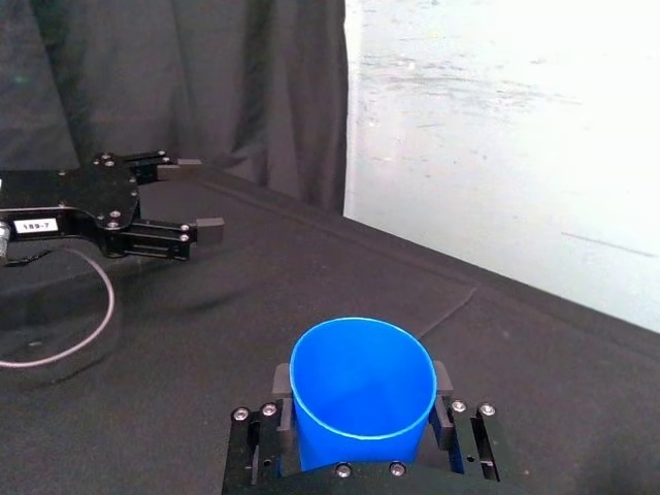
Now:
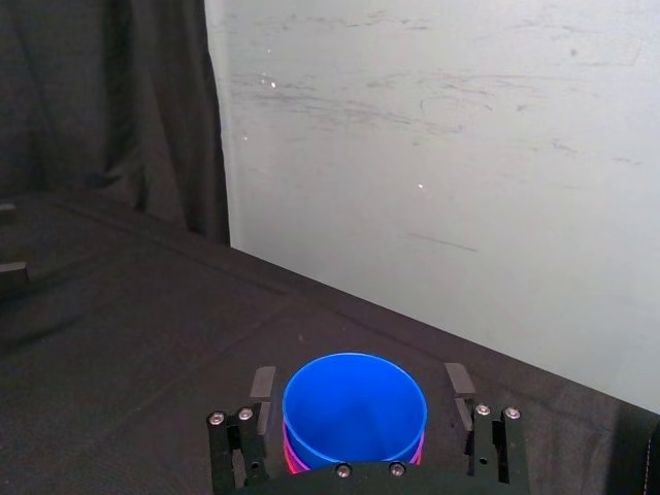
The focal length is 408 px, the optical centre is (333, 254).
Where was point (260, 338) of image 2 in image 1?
[457, 330]
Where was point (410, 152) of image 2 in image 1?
[579, 138]
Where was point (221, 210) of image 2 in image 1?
[337, 199]
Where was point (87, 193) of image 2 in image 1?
[217, 172]
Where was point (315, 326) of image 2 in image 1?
[517, 322]
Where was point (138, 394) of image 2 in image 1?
hidden
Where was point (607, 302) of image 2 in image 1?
out of view
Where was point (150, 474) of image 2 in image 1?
hidden
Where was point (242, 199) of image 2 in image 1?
[360, 189]
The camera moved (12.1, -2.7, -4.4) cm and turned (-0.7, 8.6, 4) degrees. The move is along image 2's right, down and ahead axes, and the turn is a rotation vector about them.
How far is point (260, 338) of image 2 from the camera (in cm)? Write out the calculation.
In image 1: (457, 330)
Lens distortion: small
Without the rotation = (457, 330) rotated by (0.7, -8.6, -4) degrees = (397, 316)
Parallax in x = 397 - 260 = 137 px
Pixels from centre = 397 - 333 = 64 px
Depth = (focal length * move right - pixels from centre * move ahead) / parallax = (408 * 12.1 - 64 * (-4.4)) / 137 = (4936.8 - (-281.6)) / 137 = 5218.4 / 137 = 38.1 cm
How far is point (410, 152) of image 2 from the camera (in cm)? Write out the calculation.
In image 1: (579, 138)
Lens distortion: small
Without the rotation = (579, 138) rotated by (0.7, -8.6, -4) degrees = (495, 127)
Parallax in x = 495 - 410 = 85 px
Pixels from centre = 495 - 333 = 162 px
Depth = (focal length * move right - pixels from centre * move ahead) / parallax = (408 * 12.1 - 162 * (-4.4)) / 85 = (4936.8 - (-712.8)) / 85 = 5649.6 / 85 = 66.5 cm
